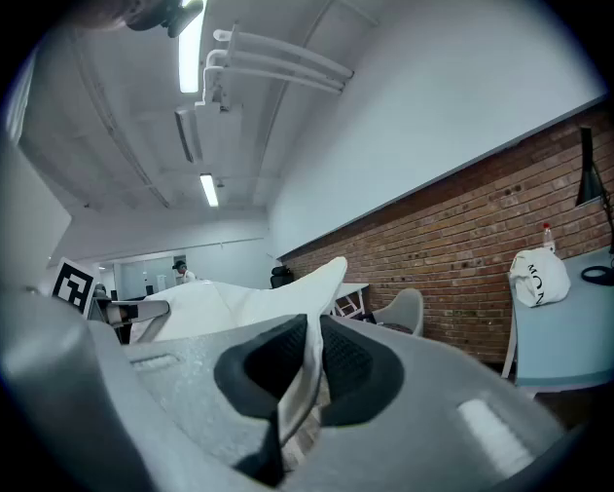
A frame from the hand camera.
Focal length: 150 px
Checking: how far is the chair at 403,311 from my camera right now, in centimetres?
85.3

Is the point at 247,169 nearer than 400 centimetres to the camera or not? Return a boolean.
True

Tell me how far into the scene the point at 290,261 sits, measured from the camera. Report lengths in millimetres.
3512

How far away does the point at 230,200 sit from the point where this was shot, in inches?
142.0

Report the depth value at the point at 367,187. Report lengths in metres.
1.148

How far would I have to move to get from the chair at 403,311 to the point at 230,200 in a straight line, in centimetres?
424.0

